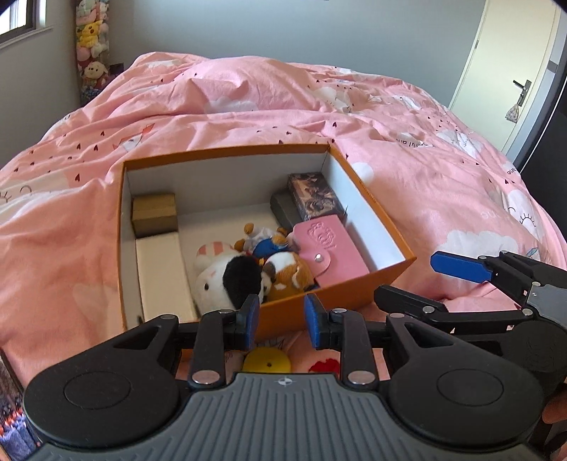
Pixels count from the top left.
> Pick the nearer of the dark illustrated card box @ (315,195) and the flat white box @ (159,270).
the flat white box
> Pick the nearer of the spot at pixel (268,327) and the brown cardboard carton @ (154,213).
the spot at pixel (268,327)
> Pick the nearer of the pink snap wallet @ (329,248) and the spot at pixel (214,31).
the pink snap wallet @ (329,248)
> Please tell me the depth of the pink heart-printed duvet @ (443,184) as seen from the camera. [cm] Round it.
43cm
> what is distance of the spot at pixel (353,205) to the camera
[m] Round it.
0.37m
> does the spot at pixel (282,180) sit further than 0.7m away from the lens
no
